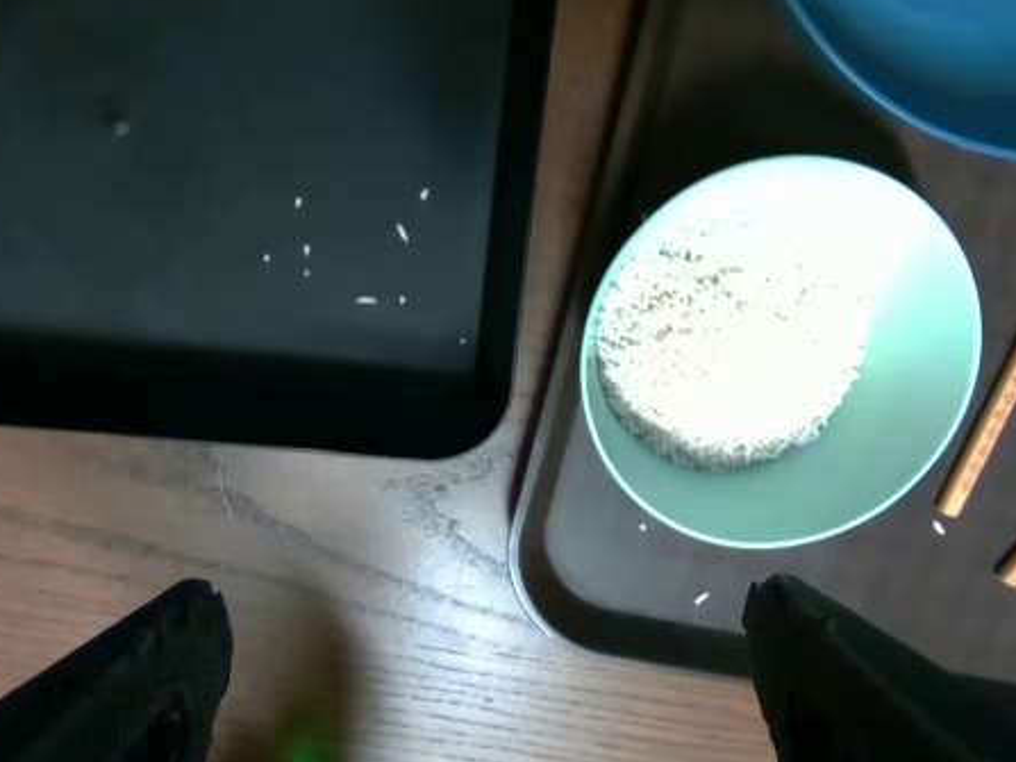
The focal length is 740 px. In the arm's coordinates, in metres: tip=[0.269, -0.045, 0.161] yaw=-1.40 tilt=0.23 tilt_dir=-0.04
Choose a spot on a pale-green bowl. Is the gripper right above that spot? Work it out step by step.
Pale-green bowl: at (780, 503)
Going straight down, the gripper lands at: (454, 344)
Offset right in the image ≈ 0.108 m
Offset up in the image ≈ -0.049 m
Image right, in the arm's axes = (cos(yaw), sin(yaw)) = (cos(-1.40), sin(-1.40)) = (0.170, -0.985)
Image up, in the arm's axes = (-sin(yaw), cos(yaw)) = (0.985, 0.170)
Move = offset right × image right + offset up × image up = 0.108 × (0.170, -0.985) + (-0.049) × (0.985, 0.170) = (-0.030, -0.115) m
New position = tip + move = (0.269, -0.045) + (-0.030, -0.115) = (0.239, -0.160) m
Distance to move = √((-0.030)² + (-0.115)²) = 0.119 m
Lined up (within 0.02 m)? 0.119 ≥ 0.02, so no
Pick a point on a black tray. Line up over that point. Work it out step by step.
Black tray: at (53, 119)
Going straight down, the gripper lands at: (454, 344)
Offset right in the image ≈ -0.130 m
Offset up in the image ≈ 0.075 m
Image right, in the arm's axes = (cos(yaw), sin(yaw)) = (cos(-1.40), sin(-1.40)) = (0.170, -0.985)
Image up, in the arm's axes = (-sin(yaw), cos(yaw)) = (0.985, 0.170)
Move = offset right × image right + offset up × image up = -0.130 × (0.170, -0.985) + 0.075 × (0.985, 0.170) = (0.052, 0.141) m
New position = tip + move = (0.269, -0.045) + (0.052, 0.141) = (0.321, 0.096) m
Distance to move = √(0.052² + 0.141²) = 0.150 m
Lined up before moving (within 0.02 m)? 0.150 ≥ 0.02, so no
